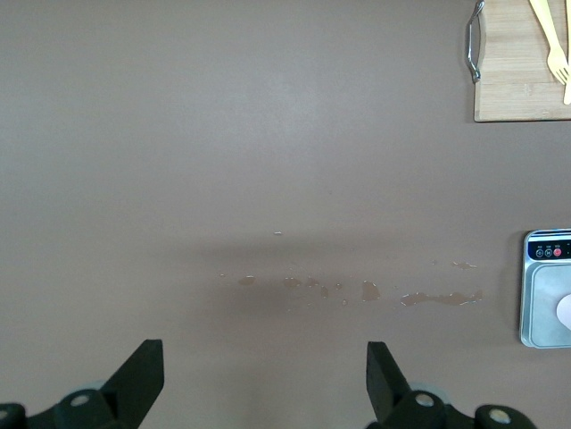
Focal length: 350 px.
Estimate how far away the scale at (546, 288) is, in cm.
57.8
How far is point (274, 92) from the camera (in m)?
0.537
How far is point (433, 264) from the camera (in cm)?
58.0
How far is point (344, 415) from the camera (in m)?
0.617
